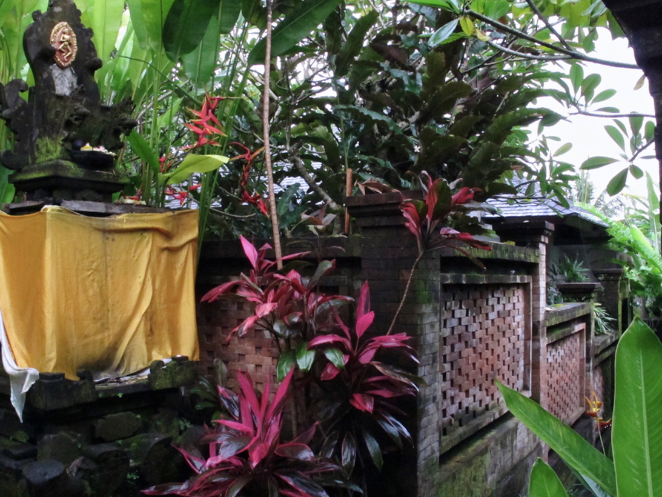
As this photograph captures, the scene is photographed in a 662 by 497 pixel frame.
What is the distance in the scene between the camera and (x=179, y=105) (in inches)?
176

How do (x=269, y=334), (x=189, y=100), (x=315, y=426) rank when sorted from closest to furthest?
(x=315, y=426) → (x=269, y=334) → (x=189, y=100)

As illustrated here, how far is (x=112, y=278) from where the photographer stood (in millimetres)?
3539

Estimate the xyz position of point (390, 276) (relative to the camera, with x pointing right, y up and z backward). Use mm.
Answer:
(330, -154, -3556)

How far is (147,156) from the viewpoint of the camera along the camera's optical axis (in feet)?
12.4

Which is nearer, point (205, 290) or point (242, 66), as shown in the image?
point (205, 290)

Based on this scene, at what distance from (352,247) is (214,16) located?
74.2 inches

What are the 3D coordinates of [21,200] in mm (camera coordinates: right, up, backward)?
(-1837, 282, -3781)

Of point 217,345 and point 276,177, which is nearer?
point 217,345

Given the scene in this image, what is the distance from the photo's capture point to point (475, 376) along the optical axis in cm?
456

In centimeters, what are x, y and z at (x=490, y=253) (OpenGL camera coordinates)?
(112, -4, -447)

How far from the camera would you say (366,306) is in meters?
3.44

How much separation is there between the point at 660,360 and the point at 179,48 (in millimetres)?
3397

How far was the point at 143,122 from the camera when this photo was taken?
521 centimetres

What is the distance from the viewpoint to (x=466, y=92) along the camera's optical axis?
457 centimetres

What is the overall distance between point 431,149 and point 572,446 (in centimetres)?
293

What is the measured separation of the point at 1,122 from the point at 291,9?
2060mm

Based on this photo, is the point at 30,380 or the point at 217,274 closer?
the point at 30,380

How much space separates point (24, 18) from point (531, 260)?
166 inches

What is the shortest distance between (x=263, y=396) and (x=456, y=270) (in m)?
1.83

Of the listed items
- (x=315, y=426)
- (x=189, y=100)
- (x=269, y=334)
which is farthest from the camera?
(x=189, y=100)

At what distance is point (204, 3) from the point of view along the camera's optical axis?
12.7 feet

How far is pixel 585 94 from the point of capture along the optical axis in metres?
3.08
